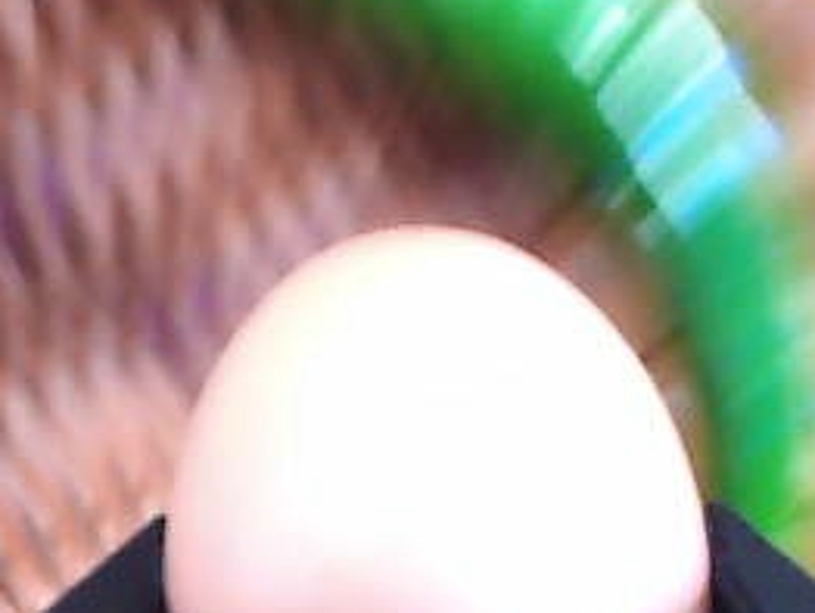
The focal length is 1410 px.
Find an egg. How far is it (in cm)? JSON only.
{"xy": [440, 536], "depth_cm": 9.0}
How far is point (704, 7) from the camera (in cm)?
17.0
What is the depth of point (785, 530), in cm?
16.6
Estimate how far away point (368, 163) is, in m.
0.164
